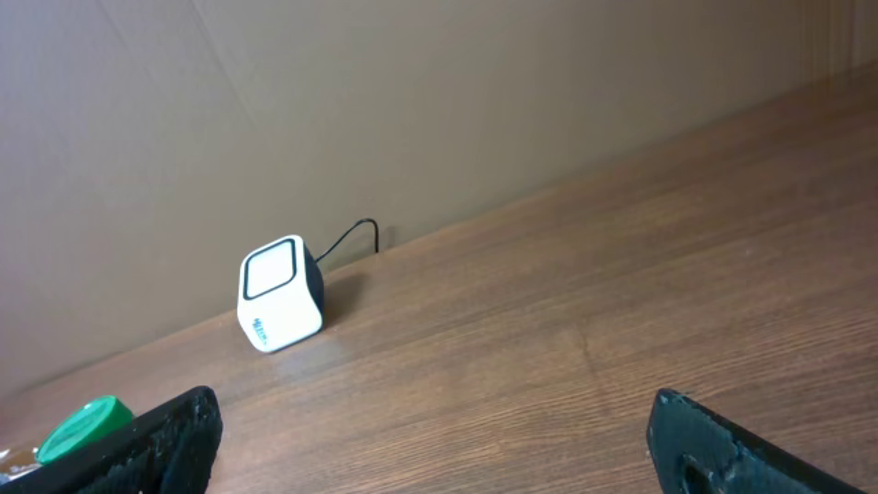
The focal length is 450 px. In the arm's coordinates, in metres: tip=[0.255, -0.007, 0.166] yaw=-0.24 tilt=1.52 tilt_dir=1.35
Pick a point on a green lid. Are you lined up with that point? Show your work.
Green lid: pixel (104, 413)
Where the gripper would land if lowered straight down: below the picture
Gap right in the picture: about -0.346 m
Gap up in the picture: about 0.195 m
Picture right, in the arm's axes = (cos(yaw), sin(yaw)) = (cos(-0.24), sin(-0.24)) = (0.971, -0.238)
Picture up, in the arm's axes = (-sin(yaw), cos(yaw)) = (0.238, 0.971)
Move = gap right * picture right + gap up * picture up = -0.346 * (0.971, -0.238) + 0.195 * (0.238, 0.971) = (-0.290, 0.272) m
Target = tip + move = (0.255, -0.007) + (-0.290, 0.272) = (-0.035, 0.265) m
Length of the move = sqrt((-0.290)^2 + 0.272^2) = 0.398 m
Lined up (within 0.02 m)? 0.398 >= 0.02, so no
